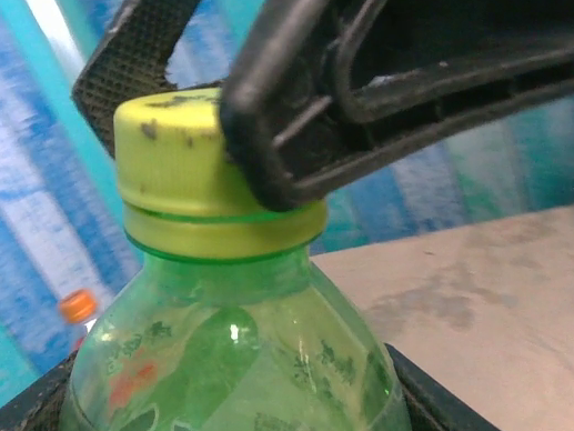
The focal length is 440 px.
Would a coin placed midway between the yellow-green cap located at 173,189 and the orange cap located at 77,306 be on the right of the orange cap located at 77,306 in the photo?
A: no B: yes
Answer:
B: yes
Which sits closer to the frame's left border: the yellow-green cap located at 173,189 or the orange cap located at 77,306?
A: the orange cap B: the yellow-green cap
Answer:
A: the orange cap
Moving your eyes upward from the bottom of the picture, which do you hit first: the yellow-green cap located at 173,189 or the orange cap located at 77,306?
A: the yellow-green cap B: the orange cap
Answer:
B: the orange cap
Which has less clearance from the photo's top edge, the tall green bottle located at 229,394 or the yellow-green cap located at 173,189?
A: the yellow-green cap B: the tall green bottle
Answer:
A: the yellow-green cap
Suppose the orange cap located at 77,306 were placed in the yellow-green cap located at 173,189's spot. Would it appear smaller in the camera image than it does now?
A: no B: yes
Answer:
A: no
Suppose someone insists the tall green bottle located at 229,394 is not closer to the camera than the orange cap located at 77,306. Are they right or wrong?
A: right B: wrong
Answer:
B: wrong
